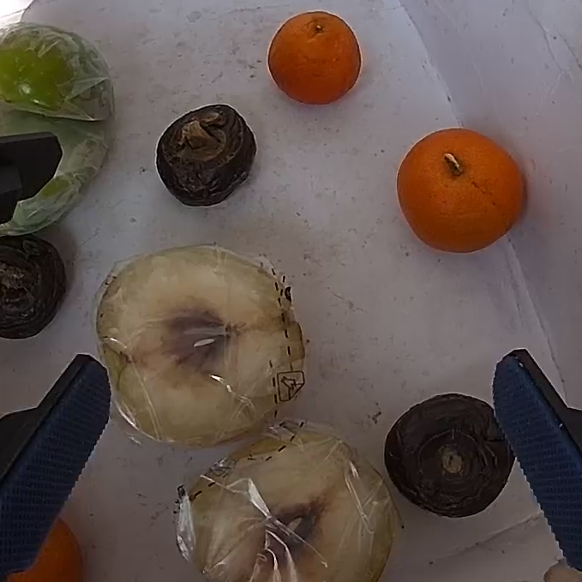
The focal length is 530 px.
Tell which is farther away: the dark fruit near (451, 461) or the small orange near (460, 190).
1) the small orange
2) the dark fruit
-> 1
